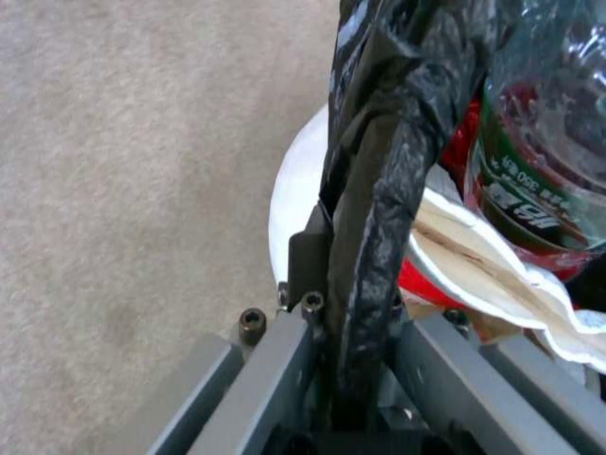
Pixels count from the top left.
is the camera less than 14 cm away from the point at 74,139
No
